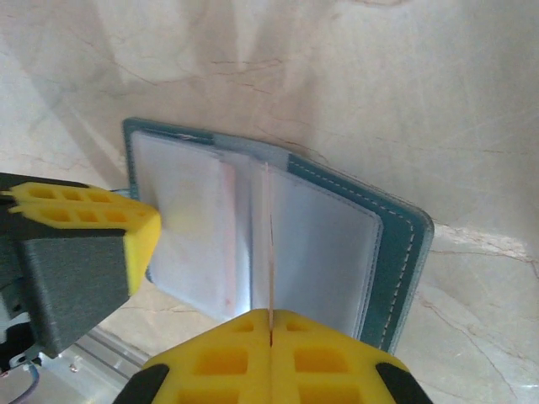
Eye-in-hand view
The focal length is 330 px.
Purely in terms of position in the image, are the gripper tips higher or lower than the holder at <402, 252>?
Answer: In the image, the gripper tips appear lower than the holder at <402, 252>.
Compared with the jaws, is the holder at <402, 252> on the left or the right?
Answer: Right!
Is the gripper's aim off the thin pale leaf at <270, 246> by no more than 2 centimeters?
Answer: yes
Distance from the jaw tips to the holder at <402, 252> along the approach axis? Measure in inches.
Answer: The holder at <402, 252>: 1.2 inches.
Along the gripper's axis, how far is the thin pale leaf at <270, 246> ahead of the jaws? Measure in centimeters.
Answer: That'd be 5.5 centimeters.
